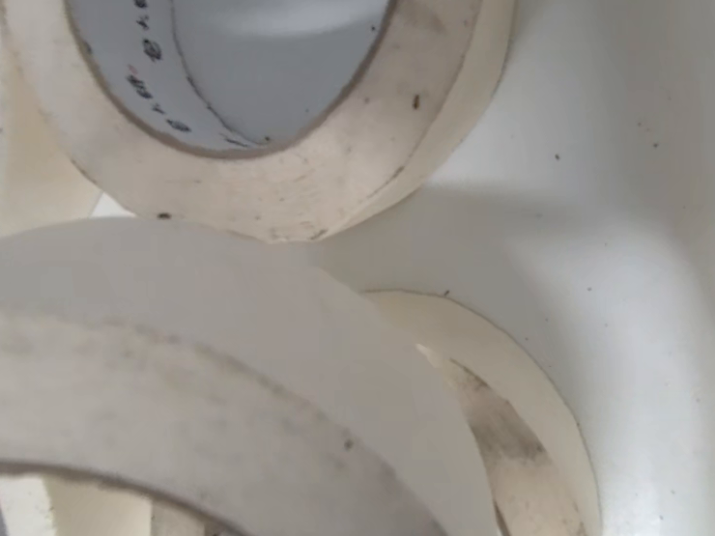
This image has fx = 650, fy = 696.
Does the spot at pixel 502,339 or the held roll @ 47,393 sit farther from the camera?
The spot at pixel 502,339, by depth.
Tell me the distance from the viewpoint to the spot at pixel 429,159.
Close to 14.8 centimetres.
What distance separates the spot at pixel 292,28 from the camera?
It's 17.3 centimetres away.
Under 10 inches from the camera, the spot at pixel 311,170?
yes
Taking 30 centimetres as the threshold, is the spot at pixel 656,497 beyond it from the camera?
no
